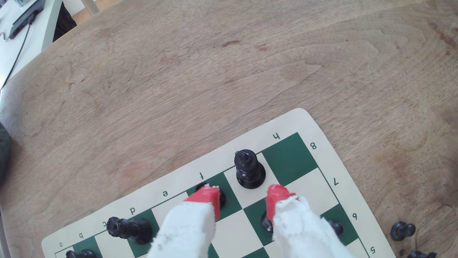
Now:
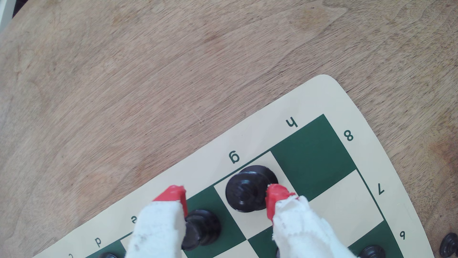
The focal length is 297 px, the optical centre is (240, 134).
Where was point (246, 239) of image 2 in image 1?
[242, 208]
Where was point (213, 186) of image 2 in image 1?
[223, 172]
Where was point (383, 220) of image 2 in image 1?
[338, 203]
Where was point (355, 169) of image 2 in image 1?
[317, 167]
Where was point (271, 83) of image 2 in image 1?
[265, 112]
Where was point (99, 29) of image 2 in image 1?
[149, 64]
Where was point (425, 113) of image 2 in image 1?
[372, 134]
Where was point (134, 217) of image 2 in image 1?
[166, 192]
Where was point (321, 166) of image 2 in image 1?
[294, 164]
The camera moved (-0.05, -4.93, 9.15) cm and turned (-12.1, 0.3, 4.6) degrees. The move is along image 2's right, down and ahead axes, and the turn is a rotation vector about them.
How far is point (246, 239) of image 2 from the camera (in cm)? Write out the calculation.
In image 1: (242, 208)
Lens distortion: too large to triangulate
Estimated depth ≈ 15.8 cm
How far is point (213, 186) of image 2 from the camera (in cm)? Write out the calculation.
In image 1: (223, 172)
Lens distortion: small
With the camera's turn undone = (223, 172) rotated by (12.1, -0.3, -4.6) degrees = (222, 110)
Disparity in y = 110 - 186 = -76 px
Pixels from centre = 110 - 134 = -24 px
Depth = (focal length × move down - pixels from centre × move ahead) / disparity = (297 × (-4.93) - (-24) × 9.15) / (-76) = (-1464.21 - (-219.6)) / (-76) = -1244.61 / (-76) = 16.4 cm
